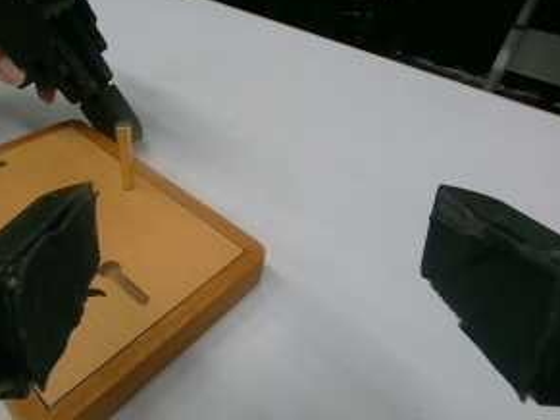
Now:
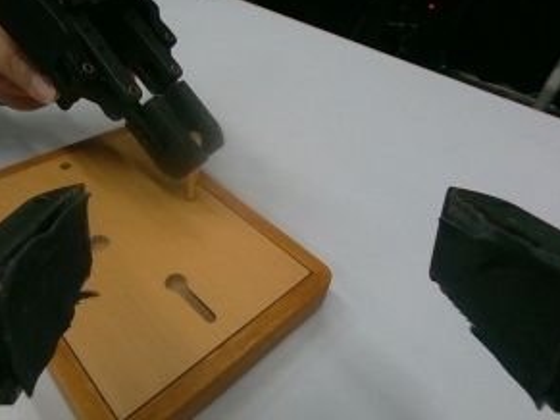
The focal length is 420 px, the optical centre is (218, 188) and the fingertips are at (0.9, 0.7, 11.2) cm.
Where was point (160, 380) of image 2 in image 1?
[91, 364]
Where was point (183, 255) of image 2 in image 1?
[118, 242]
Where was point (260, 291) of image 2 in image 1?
[194, 272]
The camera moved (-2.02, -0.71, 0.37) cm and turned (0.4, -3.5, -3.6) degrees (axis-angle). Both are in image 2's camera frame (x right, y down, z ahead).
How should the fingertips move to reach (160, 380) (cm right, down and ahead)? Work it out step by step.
Same point in image 1: (91, 364)
Lens distortion: small
Corrected for the turn = (91, 364) rotated by (-0.4, 3.5, 3.6) degrees = (108, 357)
Parallax in x = 108 − 160 = -52 px
Pixels from centre = 108 − 218 = -110 px
Depth = (focal length × move right − pixels from centre × move ahead) / parallax = (420 × (-2.02) − (-110) × 0.37) / (-52) = (-848.4 − (-40.7)) / (-52) = -807.7 / (-52) = 15.5 cm
Right of the camera = (x − centre x) × depth / focal length = (160 − 218) × 15.5 / 420 = -2.1 cm
Down from the camera = (y − centre y) × depth / focal length = (380 − 188) × 15.5 / 420 = 7.1 cm
Offset = (right, down, depth) − fingertips = (-2.1, 7.1, 15.5) − (0.9, 0.7, 11.2) = (-3.0, 6.4, 4.3) cm
Between the fingers? no
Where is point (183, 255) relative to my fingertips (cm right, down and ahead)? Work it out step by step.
Same point in image 1: (118, 242)
Lens distortion: small
Corrected for the turn = (118, 242) rotated by (-0.4, 3.5, 3.6) degrees = (141, 239)
Parallax in x = 141 − 183 = -42 px
Pixels from centre = 141 − 218 = -77 px
Depth = (focal length × move right − pixels from centre × move ahead) / parallax = (420 × (-2.02) − (-77) × 0.37) / (-42) = (-848.4 − (-28.49)) / (-42) = -819.91 / (-42) = 19.5 cm
Right of the camera = (x − centre x) × depth / focal length = (183 − 218) × 19.5 / 420 = -1.6 cm
Down from the camera = (y − centre y) × depth / focal length = (255 − 188) × 19.5 / 420 = 3.1 cm
Offset = (right, down, depth) − fingertips = (-1.6, 3.1, 19.5) − (0.9, 0.7, 11.2) = (-2.5, 2.4, 8.3) cm
Between the fingers? no
